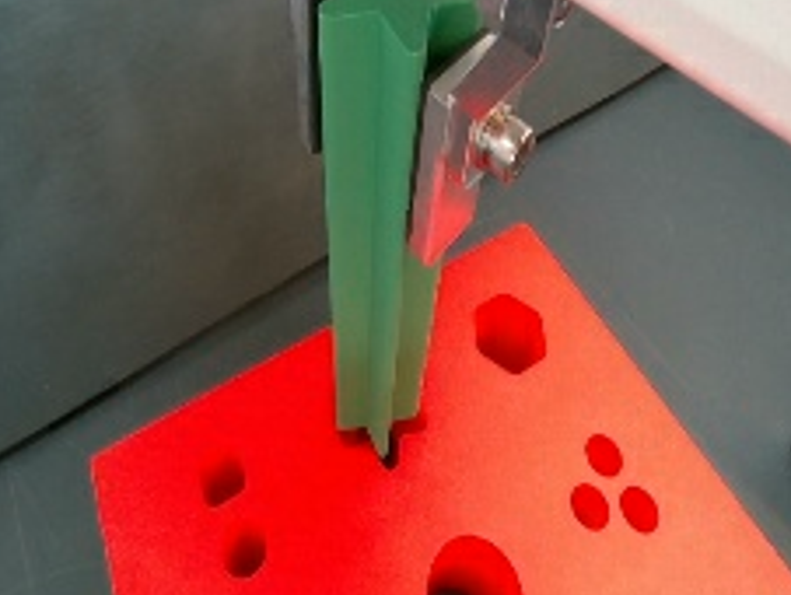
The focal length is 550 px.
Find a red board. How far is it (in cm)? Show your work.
Pixel: (260, 554)
Endpoints: (96, 477), (715, 477)
Apparent size = 715 − 96 = 619 px
Actual size ≈ 25.5 cm
Depth = focal length × actual size / apparent size = 550 × 25.5 / 619 = 22.7 cm
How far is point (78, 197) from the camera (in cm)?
27.9
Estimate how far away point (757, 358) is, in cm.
31.7
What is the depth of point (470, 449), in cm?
23.0
